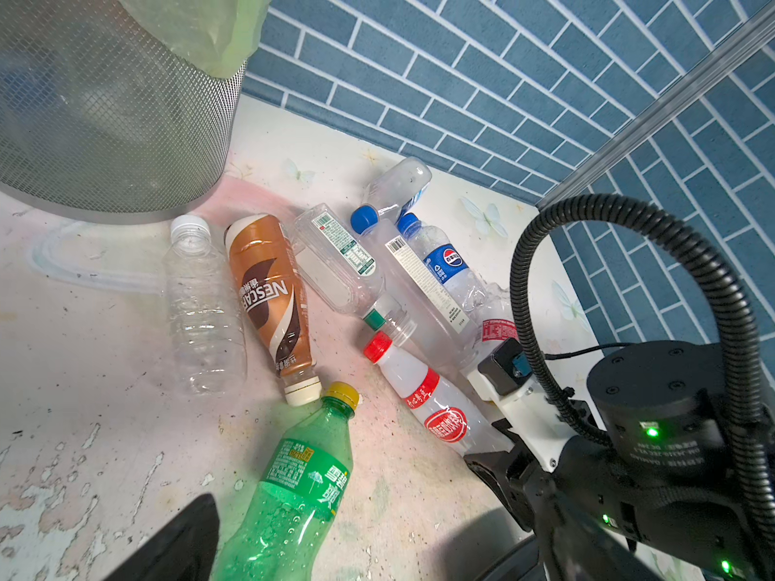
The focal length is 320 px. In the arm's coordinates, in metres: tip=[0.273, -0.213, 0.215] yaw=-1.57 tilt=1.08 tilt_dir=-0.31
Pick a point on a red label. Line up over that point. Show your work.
Red label: pixel (448, 426)
Spot straight below the gripper: (249, 518)
Gap right in the picture: about 0.178 m
Gap up in the picture: about 0.074 m
Picture right, in the arm's axes = (cos(yaw), sin(yaw)) = (cos(-1.57), sin(-1.57)) = (0.001, -1.000)
Picture up, in the arm's axes = (-sin(yaw), cos(yaw)) = (1.000, 0.001)
Move = gap right * picture right + gap up * picture up = 0.178 * (0.001, -1.000) + 0.074 * (1.000, 0.001) = (0.074, -0.178) m
Goal = tip + move = (0.273, -0.213) + (0.074, -0.178) = (0.347, -0.391) m
Distance to move = sqrt(0.074^2 + (-0.178)^2) = 0.193 m
Lined up already (within 0.02 m)? 0.193 >= 0.02, so no
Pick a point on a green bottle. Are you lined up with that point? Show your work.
Green bottle: pixel (273, 545)
Spot straight below the gripper: (249, 518)
Gap right in the picture: about 0.015 m
Gap up in the picture: about -0.014 m
Picture right, in the arm's axes = (cos(yaw), sin(yaw)) = (cos(-1.57), sin(-1.57)) = (0.001, -1.000)
Picture up, in the arm's axes = (-sin(yaw), cos(yaw)) = (1.000, 0.001)
Move = gap right * picture right + gap up * picture up = 0.015 * (0.001, -1.000) + (-0.014) * (1.000, 0.001) = (-0.014, -0.015) m
Goal = tip + move = (0.273, -0.213) + (-0.014, -0.015) = (0.259, -0.228) m
Distance to move = sqrt((-0.014)^2 + (-0.015)^2) = 0.021 m
Lined up (within 0.02 m)? 0.021 >= 0.02, so no
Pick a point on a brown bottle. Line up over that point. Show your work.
Brown bottle: pixel (267, 281)
Spot straight below the gripper: (249, 518)
Gap right in the picture: about -0.019 m (as if seen from straight overhead; perspective puts the point's pixel right of the landing spot)
Gap up in the picture: about 0.168 m
Picture right, in the arm's axes = (cos(yaw), sin(yaw)) = (cos(-1.57), sin(-1.57)) = (0.001, -1.000)
Picture up, in the arm's axes = (-sin(yaw), cos(yaw)) = (1.000, 0.001)
Move = gap right * picture right + gap up * picture up = -0.019 * (0.001, -1.000) + 0.168 * (1.000, 0.001) = (0.168, 0.019) m
Goal = tip + move = (0.273, -0.213) + (0.168, 0.019) = (0.441, -0.194) m
Distance to move = sqrt(0.168^2 + 0.019^2) = 0.169 m
Lined up already (within 0.02 m)? 0.169 >= 0.02, so no
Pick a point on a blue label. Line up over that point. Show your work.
Blue label: pixel (444, 263)
Spot straight below the gripper: (249, 518)
Gap right in the picture: about 0.192 m
Gap up in the picture: about 0.268 m
Picture right, in the arm's axes = (cos(yaw), sin(yaw)) = (cos(-1.57), sin(-1.57)) = (0.001, -1.000)
Picture up, in the arm's axes = (-sin(yaw), cos(yaw)) = (1.000, 0.001)
Move = gap right * picture right + gap up * picture up = 0.192 * (0.001, -1.000) + 0.268 * (1.000, 0.001) = (0.268, -0.192) m
Goal = tip + move = (0.273, -0.213) + (0.268, -0.192) = (0.541, -0.405) m
Distance to move = sqrt(0.268^2 + (-0.192)^2) = 0.330 m
Lined up already (within 0.02 m)? 0.330 >= 0.02, so no
